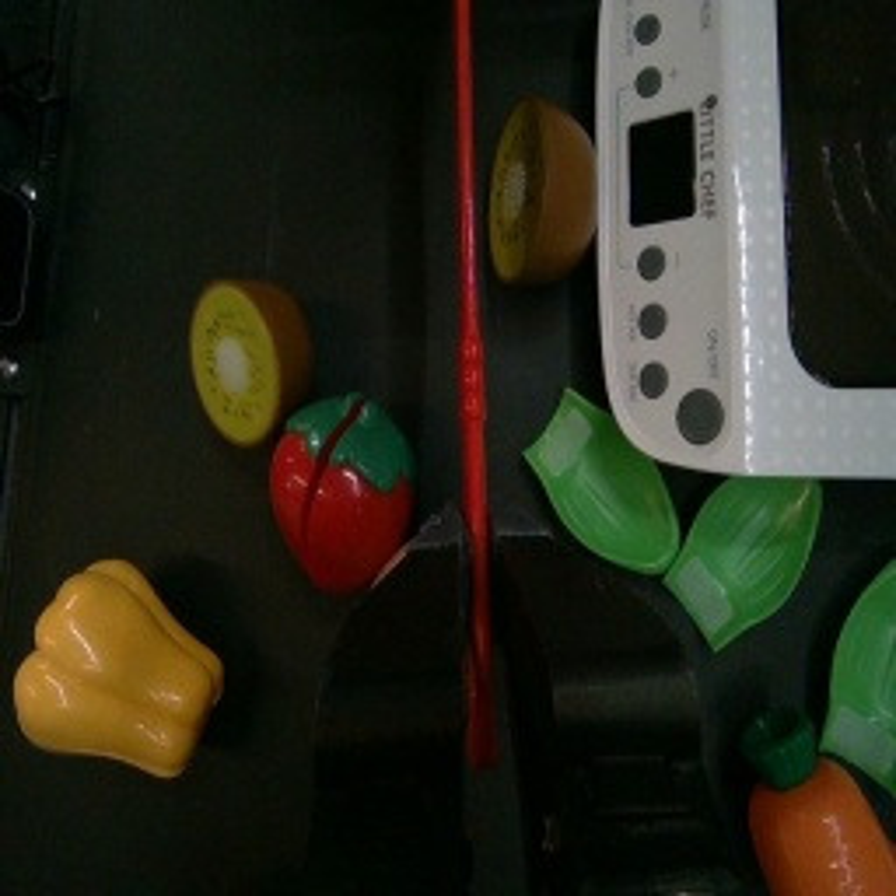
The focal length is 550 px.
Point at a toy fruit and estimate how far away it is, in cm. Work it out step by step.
Position in the image: (341, 470)
Endpoints: (271, 495), (411, 495)
Span in pixels = 411 − 271 = 140 px
True span ≈ 4.5 cm
Distance from the camera = focal length × true span ÷ span in pixels = 550 × 4.5 ÷ 140 = 17.7 cm
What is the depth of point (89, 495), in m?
0.23
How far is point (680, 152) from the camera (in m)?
0.18
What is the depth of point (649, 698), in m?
0.07
